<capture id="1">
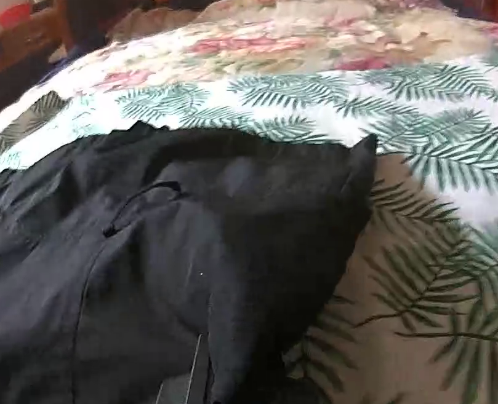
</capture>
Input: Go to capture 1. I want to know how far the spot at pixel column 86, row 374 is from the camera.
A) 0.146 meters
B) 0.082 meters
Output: A) 0.146 meters
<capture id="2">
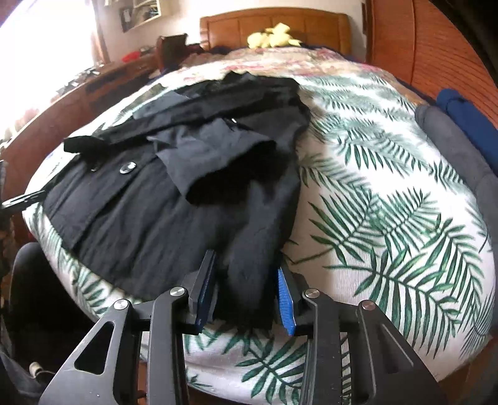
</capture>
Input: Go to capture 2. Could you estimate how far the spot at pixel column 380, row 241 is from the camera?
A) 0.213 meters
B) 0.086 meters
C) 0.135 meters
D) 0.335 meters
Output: C) 0.135 meters
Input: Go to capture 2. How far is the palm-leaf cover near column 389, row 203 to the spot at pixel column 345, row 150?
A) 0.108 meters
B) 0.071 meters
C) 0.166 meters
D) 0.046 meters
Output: A) 0.108 meters
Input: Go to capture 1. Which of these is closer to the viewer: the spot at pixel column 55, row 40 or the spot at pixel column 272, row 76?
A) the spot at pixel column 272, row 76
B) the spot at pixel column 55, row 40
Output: A) the spot at pixel column 272, row 76
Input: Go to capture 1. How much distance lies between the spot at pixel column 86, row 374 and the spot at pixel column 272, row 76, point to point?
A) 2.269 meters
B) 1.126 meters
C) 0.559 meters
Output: C) 0.559 meters
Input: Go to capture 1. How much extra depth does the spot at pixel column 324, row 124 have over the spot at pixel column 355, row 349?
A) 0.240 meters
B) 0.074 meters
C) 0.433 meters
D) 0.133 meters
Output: A) 0.240 meters
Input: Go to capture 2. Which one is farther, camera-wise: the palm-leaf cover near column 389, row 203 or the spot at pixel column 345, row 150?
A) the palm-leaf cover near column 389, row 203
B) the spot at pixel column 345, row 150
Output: B) the spot at pixel column 345, row 150
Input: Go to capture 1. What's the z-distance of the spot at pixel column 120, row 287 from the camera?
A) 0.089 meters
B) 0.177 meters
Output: B) 0.177 meters
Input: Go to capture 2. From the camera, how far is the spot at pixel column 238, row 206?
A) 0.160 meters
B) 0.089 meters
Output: A) 0.160 meters
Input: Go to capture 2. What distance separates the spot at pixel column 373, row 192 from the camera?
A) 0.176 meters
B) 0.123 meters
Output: A) 0.176 meters
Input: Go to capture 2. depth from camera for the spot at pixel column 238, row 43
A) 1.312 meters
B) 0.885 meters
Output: A) 1.312 meters
